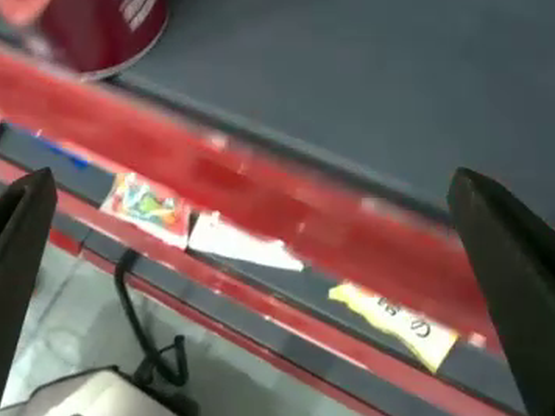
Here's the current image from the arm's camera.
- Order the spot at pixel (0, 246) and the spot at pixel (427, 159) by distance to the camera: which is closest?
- the spot at pixel (0, 246)
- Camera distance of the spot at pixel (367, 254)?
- 18.9 centimeters
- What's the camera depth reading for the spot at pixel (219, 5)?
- 22.0 centimeters
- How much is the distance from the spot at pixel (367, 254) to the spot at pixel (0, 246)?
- 12.9 centimeters
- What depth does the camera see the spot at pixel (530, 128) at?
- 18.8 centimeters
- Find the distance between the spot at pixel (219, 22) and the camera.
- 21.7 centimeters
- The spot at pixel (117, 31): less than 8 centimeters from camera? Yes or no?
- no
